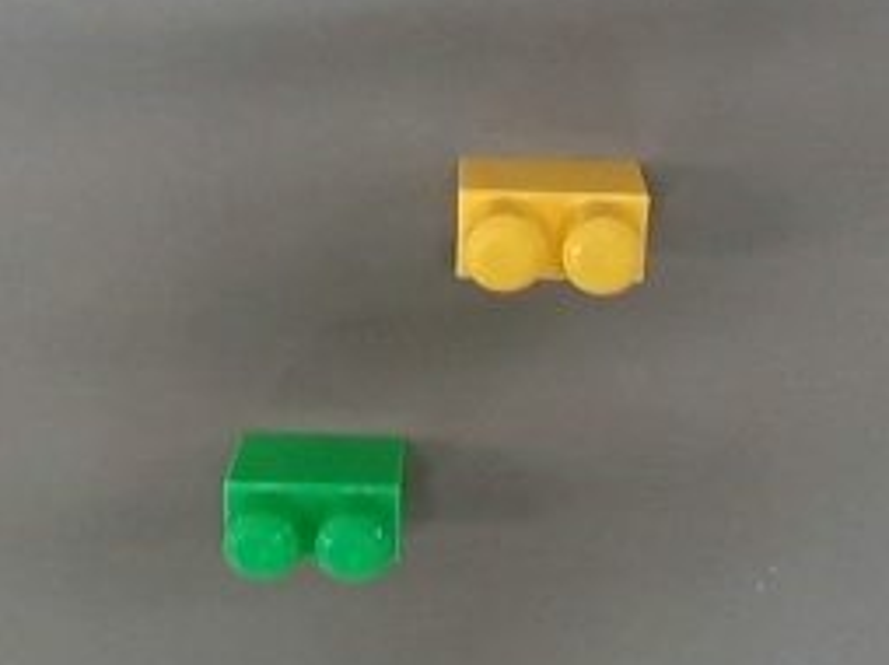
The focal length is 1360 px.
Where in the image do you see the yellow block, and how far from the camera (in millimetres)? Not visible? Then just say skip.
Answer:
554,218, 445 mm
